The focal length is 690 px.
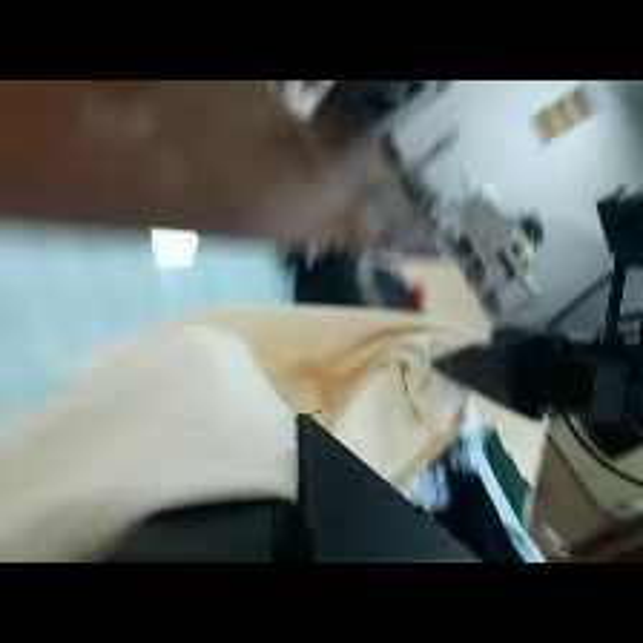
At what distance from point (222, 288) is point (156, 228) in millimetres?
139

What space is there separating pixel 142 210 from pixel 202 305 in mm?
164

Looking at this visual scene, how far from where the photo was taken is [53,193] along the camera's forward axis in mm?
842

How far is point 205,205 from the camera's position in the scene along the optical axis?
119.4 centimetres

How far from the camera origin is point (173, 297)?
0.945 m

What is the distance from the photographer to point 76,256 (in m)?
0.811

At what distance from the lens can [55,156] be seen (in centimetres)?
89.3

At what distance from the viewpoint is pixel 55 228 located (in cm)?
81.3

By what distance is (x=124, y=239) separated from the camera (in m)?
0.922

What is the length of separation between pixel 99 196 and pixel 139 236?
0.075 meters

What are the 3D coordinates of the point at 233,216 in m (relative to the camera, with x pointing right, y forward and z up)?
(-0.121, 1.272, 0.214)

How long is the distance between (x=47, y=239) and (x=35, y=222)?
0.077 ft

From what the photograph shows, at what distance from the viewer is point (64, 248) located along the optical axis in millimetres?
803

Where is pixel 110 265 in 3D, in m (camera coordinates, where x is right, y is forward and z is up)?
(-0.237, 0.863, 0.084)

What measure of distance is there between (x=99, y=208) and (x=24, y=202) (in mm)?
136

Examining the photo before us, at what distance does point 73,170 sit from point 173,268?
0.613 feet

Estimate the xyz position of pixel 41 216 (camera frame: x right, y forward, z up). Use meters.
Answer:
(-0.300, 0.801, 0.135)

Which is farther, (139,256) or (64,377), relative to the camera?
(139,256)

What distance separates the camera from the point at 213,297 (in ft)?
3.410
